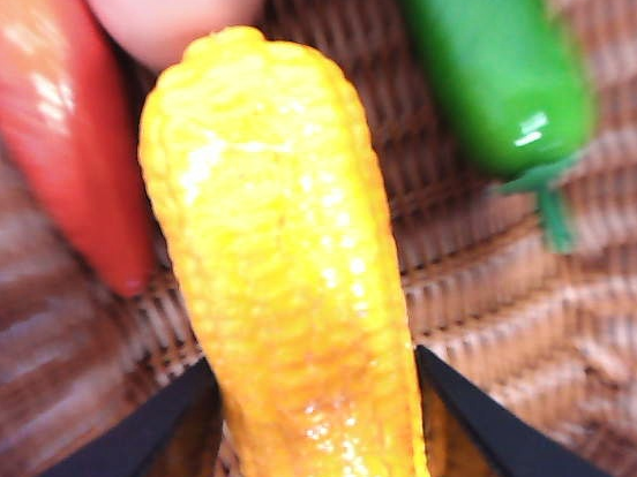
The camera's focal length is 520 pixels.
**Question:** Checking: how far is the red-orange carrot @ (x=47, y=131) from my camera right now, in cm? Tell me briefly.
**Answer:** Roughly 12.6 centimeters from the viewpoint.

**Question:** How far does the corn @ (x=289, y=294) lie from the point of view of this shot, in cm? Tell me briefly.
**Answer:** The depth is 8.9 centimeters.

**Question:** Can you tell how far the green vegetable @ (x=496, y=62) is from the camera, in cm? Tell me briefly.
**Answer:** About 12.2 centimeters.

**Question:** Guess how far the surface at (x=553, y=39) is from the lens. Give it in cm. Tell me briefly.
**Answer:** I'd say 11.9 centimeters.

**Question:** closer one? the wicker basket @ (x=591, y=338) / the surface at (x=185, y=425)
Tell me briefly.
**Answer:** the surface at (x=185, y=425)

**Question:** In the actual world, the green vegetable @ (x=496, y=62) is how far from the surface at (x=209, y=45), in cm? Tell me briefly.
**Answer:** I get 6.7 centimeters.

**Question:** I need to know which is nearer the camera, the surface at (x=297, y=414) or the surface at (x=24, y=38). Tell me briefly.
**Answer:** Should be the surface at (x=297, y=414).

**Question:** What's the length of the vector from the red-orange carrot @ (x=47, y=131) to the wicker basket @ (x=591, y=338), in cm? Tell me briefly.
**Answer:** They're about 16.3 centimeters apart.

